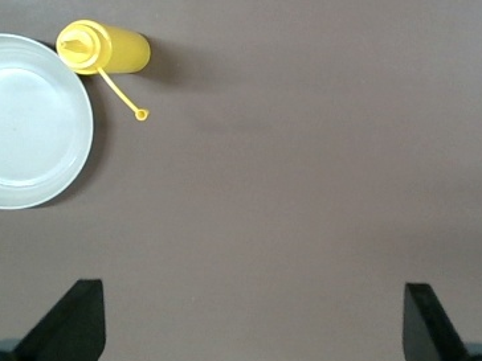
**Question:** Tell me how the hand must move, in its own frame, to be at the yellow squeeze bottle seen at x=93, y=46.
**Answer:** left 15.6 centimeters, then up 8.0 centimeters, then forward 28.5 centimeters

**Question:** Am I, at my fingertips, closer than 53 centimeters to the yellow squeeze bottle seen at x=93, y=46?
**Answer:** yes

